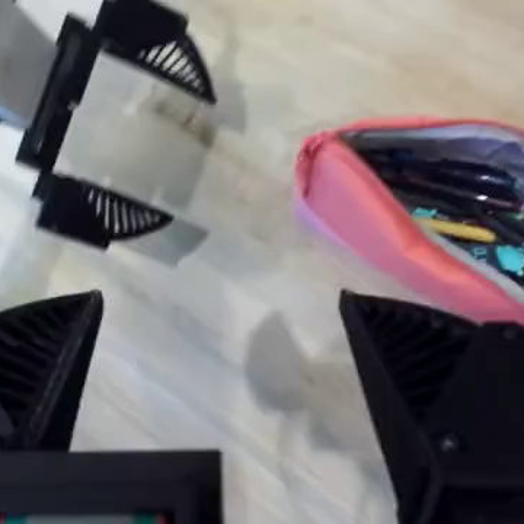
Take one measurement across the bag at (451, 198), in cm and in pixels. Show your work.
Actual size ≈ 12.9 cm
Endpoints: (411, 287), (486, 121)
Size in pixels = √((486 - 411)² + (287 - 121)²) = 182 px
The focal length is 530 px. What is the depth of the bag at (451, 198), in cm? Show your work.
Depth = focal length · actual size / size in pixels = 530 · 12.9 / 182 = 37.6 cm
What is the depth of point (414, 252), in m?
0.376
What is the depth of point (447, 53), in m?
0.457
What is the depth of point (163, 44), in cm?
37.7
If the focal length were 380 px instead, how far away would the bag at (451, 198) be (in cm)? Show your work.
Depth = focal length · actual size / size in pixels = 380 · 12.9 / 182 = 26.9 cm
